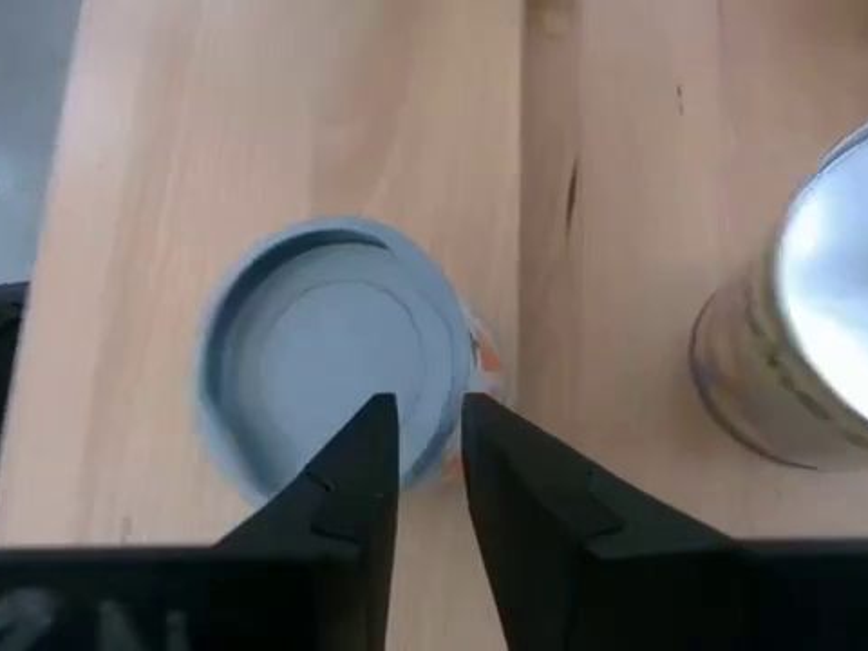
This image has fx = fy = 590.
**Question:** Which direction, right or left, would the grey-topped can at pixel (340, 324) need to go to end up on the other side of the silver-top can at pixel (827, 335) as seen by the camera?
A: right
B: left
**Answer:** A: right

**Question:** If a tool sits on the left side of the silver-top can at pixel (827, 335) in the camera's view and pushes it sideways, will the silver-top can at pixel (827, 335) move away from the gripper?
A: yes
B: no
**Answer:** A: yes

